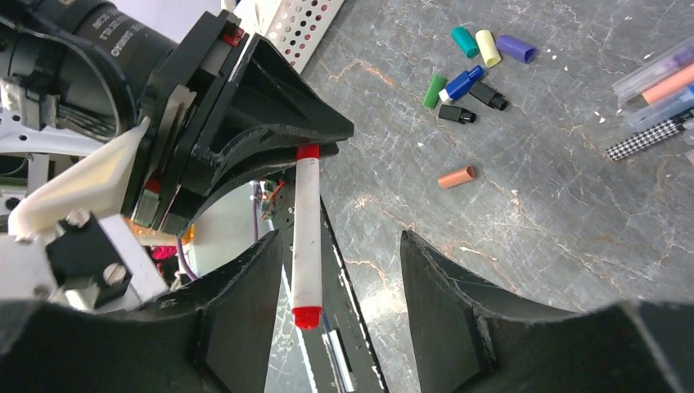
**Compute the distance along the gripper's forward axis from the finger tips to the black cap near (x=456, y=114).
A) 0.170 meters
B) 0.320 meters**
A)

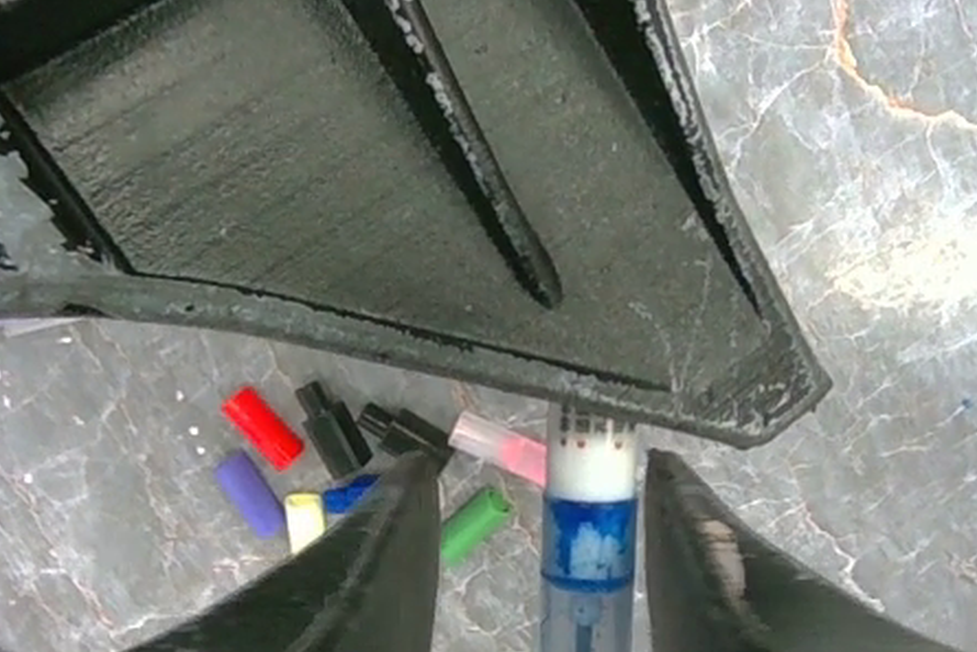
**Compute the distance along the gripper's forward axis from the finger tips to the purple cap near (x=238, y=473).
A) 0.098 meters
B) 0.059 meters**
A)

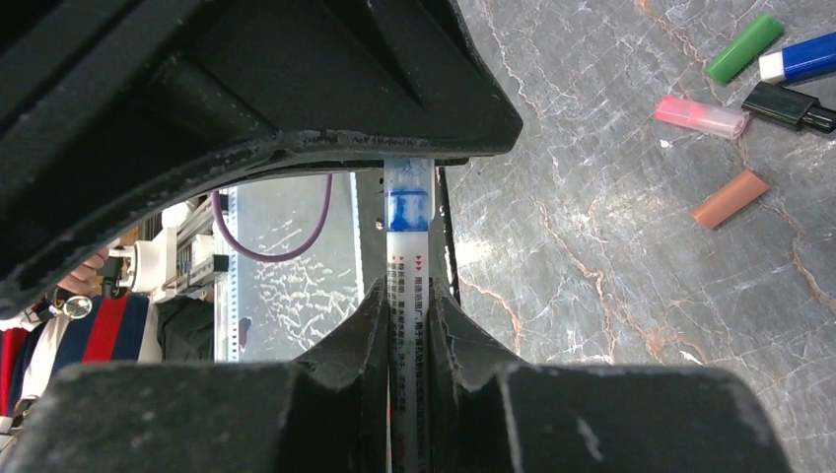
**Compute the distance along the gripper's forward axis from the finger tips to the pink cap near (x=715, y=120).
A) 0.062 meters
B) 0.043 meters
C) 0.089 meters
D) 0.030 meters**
C)

